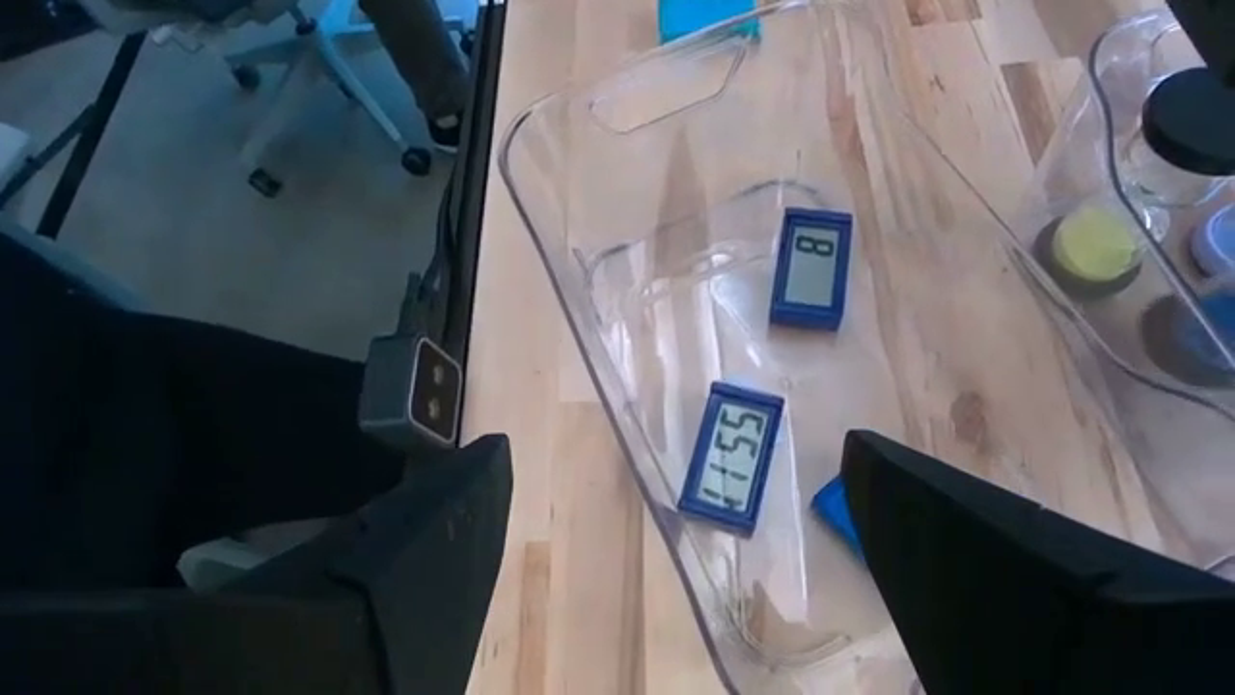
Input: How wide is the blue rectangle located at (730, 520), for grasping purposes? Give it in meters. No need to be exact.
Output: 0.03 meters
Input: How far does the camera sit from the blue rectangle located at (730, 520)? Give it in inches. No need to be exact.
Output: 11 inches
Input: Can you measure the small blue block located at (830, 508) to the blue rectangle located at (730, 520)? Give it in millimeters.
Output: 42 millimeters
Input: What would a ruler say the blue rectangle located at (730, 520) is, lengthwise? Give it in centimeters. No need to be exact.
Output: 6 centimeters
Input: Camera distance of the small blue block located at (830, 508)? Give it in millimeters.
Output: 263 millimeters
